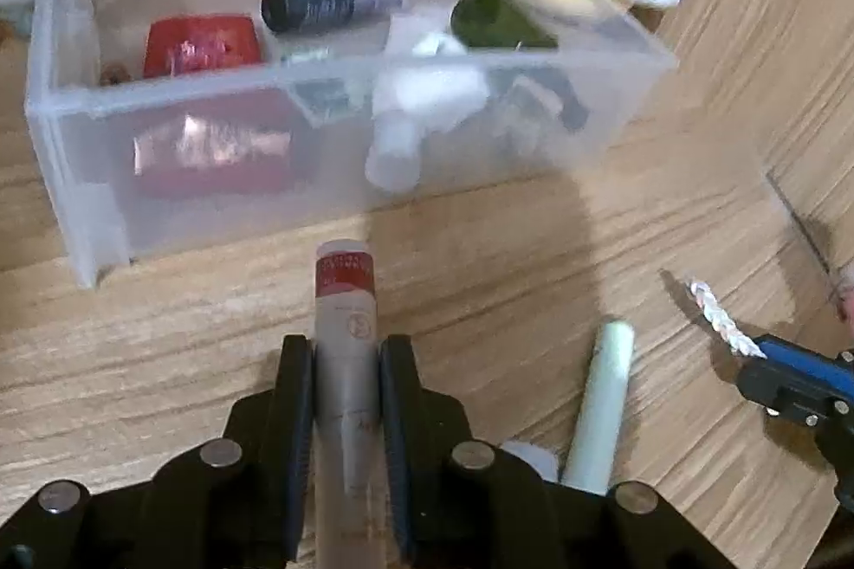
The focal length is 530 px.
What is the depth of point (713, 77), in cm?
34.5
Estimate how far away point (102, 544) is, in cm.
6.1
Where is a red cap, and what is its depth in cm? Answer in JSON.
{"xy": [345, 274], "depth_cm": 13.5}
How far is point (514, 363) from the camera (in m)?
0.180
